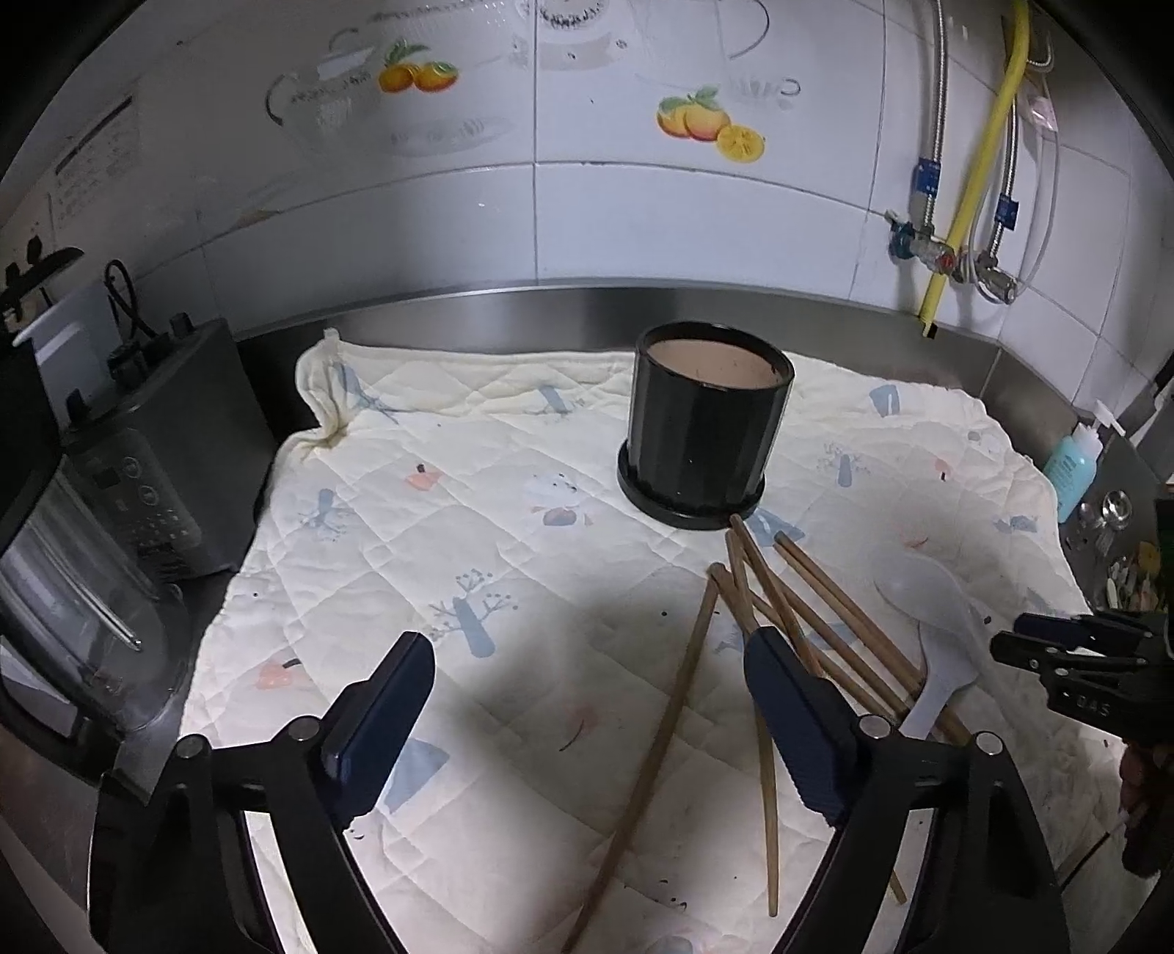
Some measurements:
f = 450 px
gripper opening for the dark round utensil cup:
9 cm
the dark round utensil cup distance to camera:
24 cm
